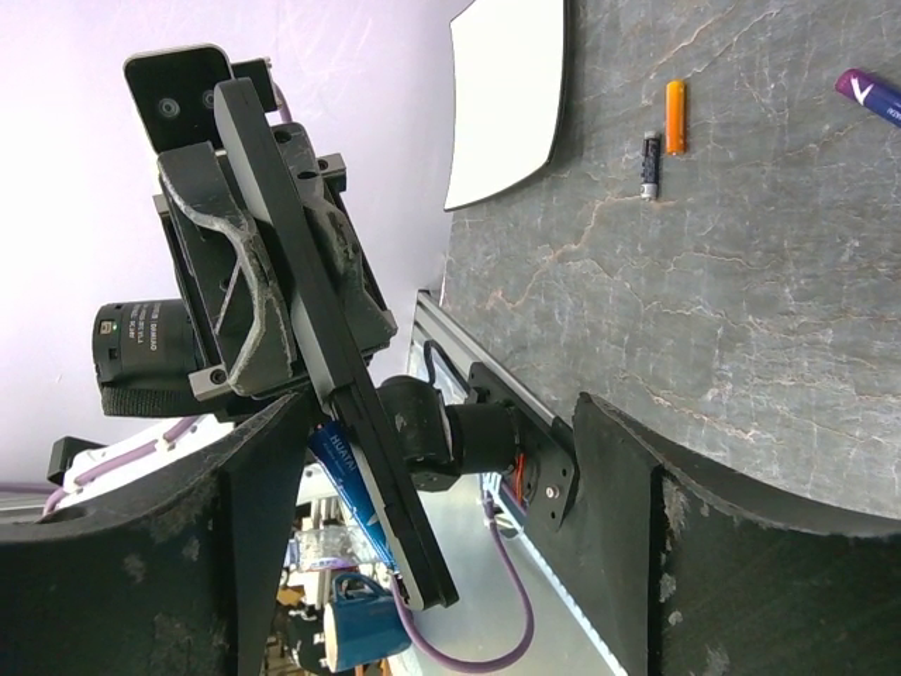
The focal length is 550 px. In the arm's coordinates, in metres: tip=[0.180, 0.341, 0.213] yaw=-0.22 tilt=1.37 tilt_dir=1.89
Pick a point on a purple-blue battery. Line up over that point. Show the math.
Purple-blue battery: pixel (862, 88)
Where the gripper would land: (439, 406)
Offset right in the image: about 0.006 m
Offset up in the image: about 0.130 m
Image right, in the arm's axes = (cos(yaw), sin(yaw)) = (cos(-0.22), sin(-0.22)) = (0.976, -0.218)
Image up, in the arm's axes = (-sin(yaw), cos(yaw)) = (0.218, 0.976)
Move = offset right * image right + offset up * image up = 0.006 * (0.976, -0.218) + 0.130 * (0.218, 0.976) = (0.034, 0.126) m
Target = tip + move = (0.180, 0.341) + (0.034, 0.126) = (0.214, 0.467) m
Distance to move = sqrt(0.034^2 + 0.126^2) = 0.131 m
Lined up before the move (within 0.02 m)? 0.131 >= 0.02, so no
